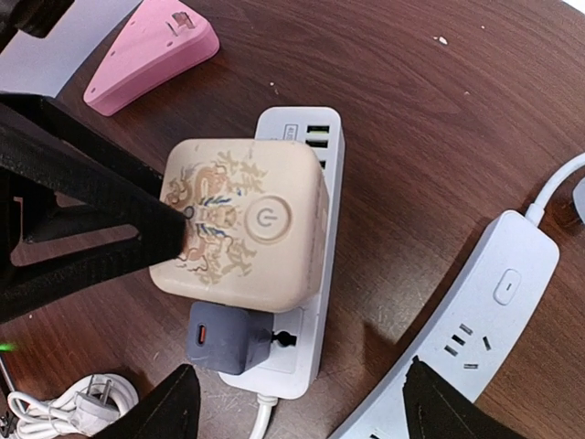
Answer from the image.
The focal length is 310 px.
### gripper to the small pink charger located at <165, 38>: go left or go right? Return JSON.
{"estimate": "left"}

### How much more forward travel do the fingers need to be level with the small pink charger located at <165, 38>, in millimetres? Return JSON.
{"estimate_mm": 200}

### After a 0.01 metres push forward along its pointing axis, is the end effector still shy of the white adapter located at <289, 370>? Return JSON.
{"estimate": true}

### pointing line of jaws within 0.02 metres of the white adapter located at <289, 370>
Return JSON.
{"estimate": false}

